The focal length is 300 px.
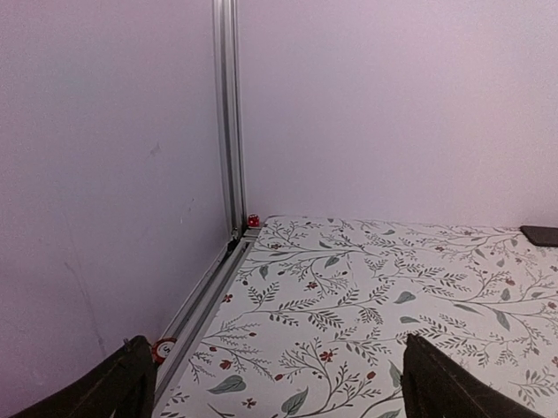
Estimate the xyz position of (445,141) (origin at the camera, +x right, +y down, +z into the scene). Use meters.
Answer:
(0.279, -0.112, 0.446)

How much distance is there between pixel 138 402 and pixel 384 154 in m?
0.482

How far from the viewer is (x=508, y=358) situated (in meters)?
0.224

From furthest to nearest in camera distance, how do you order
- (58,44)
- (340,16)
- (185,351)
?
(340,16)
(185,351)
(58,44)

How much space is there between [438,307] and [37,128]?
17.02 inches

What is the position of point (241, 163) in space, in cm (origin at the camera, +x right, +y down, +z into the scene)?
(-6.6, -8.0, 52.8)

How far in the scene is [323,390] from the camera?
0.758 ft

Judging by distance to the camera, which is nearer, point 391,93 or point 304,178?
point 391,93

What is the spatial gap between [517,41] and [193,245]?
2.083 ft

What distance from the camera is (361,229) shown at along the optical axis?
0.501 m

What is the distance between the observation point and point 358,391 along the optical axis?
0.226m

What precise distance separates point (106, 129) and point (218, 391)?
0.259 metres

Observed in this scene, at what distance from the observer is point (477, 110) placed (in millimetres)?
411

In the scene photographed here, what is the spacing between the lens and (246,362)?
0.262m

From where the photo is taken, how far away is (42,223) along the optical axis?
0.178 m

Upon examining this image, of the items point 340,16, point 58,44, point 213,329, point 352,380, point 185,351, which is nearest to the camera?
point 58,44

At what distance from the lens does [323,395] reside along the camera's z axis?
0.226m

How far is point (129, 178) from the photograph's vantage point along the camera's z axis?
283 millimetres

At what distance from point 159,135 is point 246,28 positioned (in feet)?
0.831

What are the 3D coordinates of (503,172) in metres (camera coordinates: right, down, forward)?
(0.406, -0.064, 0.439)

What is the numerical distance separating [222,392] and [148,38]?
1.202 feet

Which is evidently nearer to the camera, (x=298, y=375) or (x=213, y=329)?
(x=298, y=375)

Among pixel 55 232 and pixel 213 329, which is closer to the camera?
pixel 55 232
